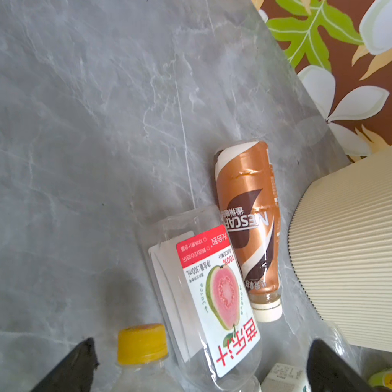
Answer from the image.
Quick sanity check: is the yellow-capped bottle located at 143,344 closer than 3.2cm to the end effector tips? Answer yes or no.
No
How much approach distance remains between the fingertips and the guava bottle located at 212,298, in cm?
Around 7.7cm
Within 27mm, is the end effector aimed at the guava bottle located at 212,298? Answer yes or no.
No
